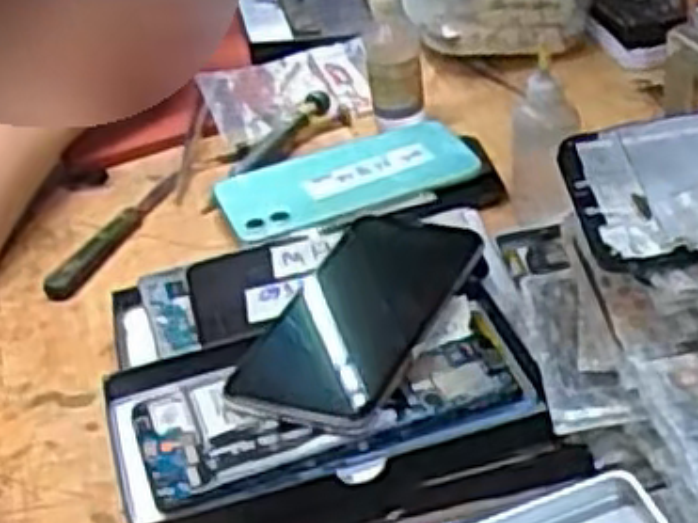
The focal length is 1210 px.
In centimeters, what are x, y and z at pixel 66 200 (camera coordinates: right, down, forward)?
(-16.5, -3.5, 72.4)

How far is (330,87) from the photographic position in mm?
797

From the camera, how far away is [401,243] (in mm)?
581

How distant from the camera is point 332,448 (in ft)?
1.569

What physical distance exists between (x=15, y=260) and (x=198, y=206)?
0.352 feet

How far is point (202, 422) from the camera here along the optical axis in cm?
49.7

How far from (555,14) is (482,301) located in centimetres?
30.4

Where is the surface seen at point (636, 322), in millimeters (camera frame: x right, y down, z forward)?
(107, 23, 443)

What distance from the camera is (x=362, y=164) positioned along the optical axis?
69.8 cm

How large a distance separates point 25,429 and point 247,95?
313 millimetres

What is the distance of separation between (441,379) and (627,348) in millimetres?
90

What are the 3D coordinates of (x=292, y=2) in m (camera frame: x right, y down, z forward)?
(-0.042, -0.194, 0.926)

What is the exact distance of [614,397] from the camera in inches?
18.03

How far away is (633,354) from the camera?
44.0 centimetres

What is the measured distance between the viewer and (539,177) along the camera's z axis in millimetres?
626

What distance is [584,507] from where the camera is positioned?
0.419m

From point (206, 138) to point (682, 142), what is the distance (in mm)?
391
